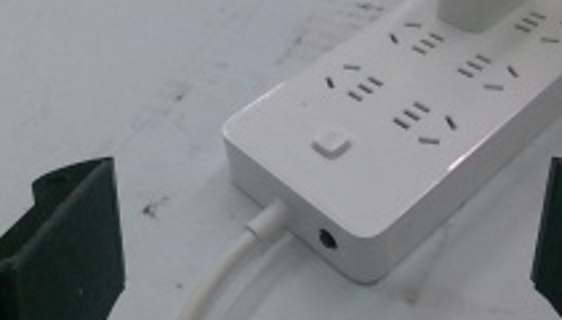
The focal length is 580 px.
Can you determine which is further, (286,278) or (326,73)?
(326,73)

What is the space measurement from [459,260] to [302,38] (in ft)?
0.539

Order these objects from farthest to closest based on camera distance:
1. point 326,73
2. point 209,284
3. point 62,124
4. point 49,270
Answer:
point 62,124 > point 326,73 > point 209,284 > point 49,270

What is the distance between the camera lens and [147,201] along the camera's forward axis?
0.260 metres

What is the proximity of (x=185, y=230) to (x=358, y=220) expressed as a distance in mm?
81

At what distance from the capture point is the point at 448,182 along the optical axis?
0.217 meters

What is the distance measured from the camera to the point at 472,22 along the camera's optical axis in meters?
0.268

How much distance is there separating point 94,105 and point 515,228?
218 millimetres

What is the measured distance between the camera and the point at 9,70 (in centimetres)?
34.4

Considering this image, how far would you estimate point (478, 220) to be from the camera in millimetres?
233

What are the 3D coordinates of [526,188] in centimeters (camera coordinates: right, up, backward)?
(10.2, -1.2, -24.2)

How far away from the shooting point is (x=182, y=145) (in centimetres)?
28.3

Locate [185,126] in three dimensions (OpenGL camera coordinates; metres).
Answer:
(-0.048, 0.016, -0.292)

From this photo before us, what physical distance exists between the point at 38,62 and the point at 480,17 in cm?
24.9

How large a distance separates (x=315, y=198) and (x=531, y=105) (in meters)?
0.100

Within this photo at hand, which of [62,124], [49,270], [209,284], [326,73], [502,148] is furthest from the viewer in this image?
[62,124]

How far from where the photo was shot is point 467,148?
22.1 cm

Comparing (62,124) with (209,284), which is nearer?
(209,284)

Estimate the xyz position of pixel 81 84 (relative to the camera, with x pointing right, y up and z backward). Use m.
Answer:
(-0.112, 0.042, -0.326)

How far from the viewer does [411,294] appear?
0.213 metres

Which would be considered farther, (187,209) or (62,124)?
(62,124)

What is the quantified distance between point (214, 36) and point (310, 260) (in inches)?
6.64

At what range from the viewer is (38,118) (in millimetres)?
309
